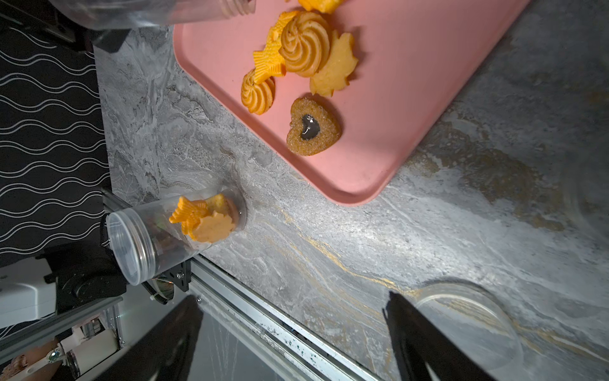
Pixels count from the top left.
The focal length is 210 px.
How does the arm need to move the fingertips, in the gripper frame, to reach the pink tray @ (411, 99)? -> 8.1 centimetres right, 7.2 centimetres up, 9.8 centimetres forward
